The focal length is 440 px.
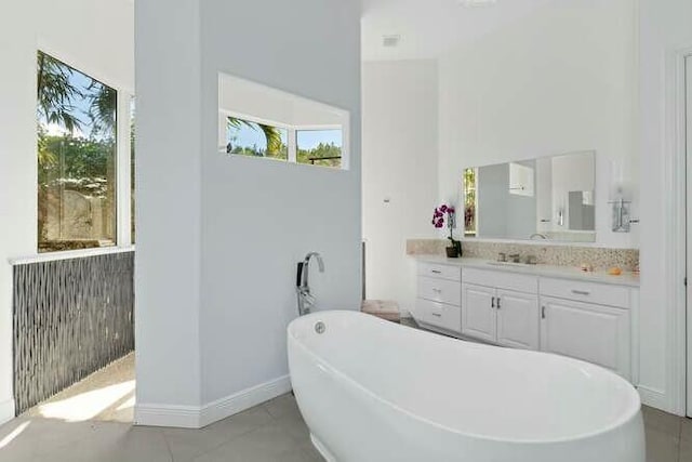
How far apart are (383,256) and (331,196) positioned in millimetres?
1942

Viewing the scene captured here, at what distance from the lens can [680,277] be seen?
2.67 meters

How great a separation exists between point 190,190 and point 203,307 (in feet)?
2.24

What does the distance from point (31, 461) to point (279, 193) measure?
6.41 ft

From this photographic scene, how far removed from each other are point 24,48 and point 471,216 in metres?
3.96

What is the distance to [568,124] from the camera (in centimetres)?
380

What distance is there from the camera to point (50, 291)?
2.94 metres

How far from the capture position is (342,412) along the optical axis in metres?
1.75

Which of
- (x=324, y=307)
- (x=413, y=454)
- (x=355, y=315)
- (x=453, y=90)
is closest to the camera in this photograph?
(x=413, y=454)

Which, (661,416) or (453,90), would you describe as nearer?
(661,416)

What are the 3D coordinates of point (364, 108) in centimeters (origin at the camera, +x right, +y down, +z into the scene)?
(22, -142, 516)

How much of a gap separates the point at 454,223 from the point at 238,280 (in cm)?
283

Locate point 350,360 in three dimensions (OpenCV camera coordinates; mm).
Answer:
(29, 773, 2645)

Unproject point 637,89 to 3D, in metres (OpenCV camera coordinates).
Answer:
(2.16, -1.05, 3.29)

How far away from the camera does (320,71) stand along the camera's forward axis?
10.7 feet

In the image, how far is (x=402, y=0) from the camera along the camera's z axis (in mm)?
3777

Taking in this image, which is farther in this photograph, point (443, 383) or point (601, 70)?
point (601, 70)

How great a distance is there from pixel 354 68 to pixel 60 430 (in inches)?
123

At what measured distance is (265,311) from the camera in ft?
9.64

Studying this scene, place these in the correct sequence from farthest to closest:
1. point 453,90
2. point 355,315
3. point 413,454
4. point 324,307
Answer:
point 453,90, point 324,307, point 355,315, point 413,454

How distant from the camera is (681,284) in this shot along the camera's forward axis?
8.74 feet

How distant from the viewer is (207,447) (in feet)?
7.65

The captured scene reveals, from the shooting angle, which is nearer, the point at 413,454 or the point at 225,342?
the point at 413,454
